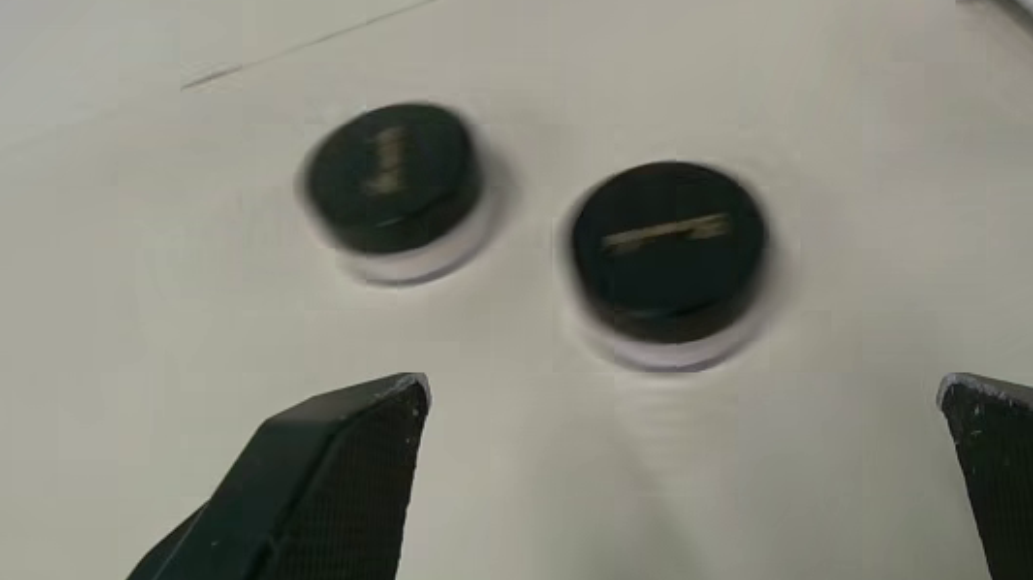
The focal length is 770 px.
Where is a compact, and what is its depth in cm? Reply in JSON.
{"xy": [396, 191], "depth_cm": 21.6}
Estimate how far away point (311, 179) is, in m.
0.223
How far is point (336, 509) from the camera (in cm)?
7.0
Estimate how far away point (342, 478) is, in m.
0.072
